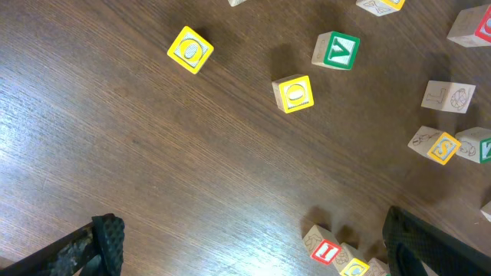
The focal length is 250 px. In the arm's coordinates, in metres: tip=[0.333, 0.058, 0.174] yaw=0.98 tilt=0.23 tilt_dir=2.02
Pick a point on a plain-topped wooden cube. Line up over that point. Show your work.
Plain-topped wooden cube: at (321, 244)
Going straight down, the gripper lands at: (226, 125)
Offset right in the picture ≈ 0.112 m
Offset up in the picture ≈ -0.142 m
Picture right, in the arm's axes = (cos(yaw), sin(yaw)) = (cos(0.98), sin(0.98)) = (0.557, 0.830)
Picture up, in the arm's axes = (-sin(yaw), cos(yaw)) = (-0.830, 0.557)
Move = offset right · picture right + offset up · picture up = 0.112 · (0.557, 0.830) + (-0.142) · (-0.830, 0.557) = (0.180, 0.014) m
Target = tip + move = (0.333, 0.058) + (0.180, 0.014) = (0.513, 0.072) m
Distance to move = √(0.180² + 0.014²) = 0.181 m
Lined up already (within 0.02 m)? 0.181 ≥ 0.02, so no
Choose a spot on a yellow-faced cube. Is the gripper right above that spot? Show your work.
Yellow-faced cube: at (292, 89)
Going straight down, the gripper lands at: (226, 125)
Offset right in the picture ≈ 0.064 m
Offset up in the picture ≈ 0.042 m
Picture right, in the arm's axes = (cos(yaw), sin(yaw)) = (cos(0.98), sin(0.98)) = (0.557, 0.830)
Picture up, in the arm's axes = (-sin(yaw), cos(yaw)) = (-0.830, 0.557)
Move = offset right · picture right + offset up · picture up = 0.064 · (0.557, 0.830) + 0.042 · (-0.830, 0.557) = (0.001, 0.077) m
Target = tip + move = (0.333, 0.058) + (0.001, 0.077) = (0.334, 0.135) m
Distance to move = √(0.001² + 0.077²) = 0.077 m
Lined up (within 0.02 m)? 0.077 ≥ 0.02, so no
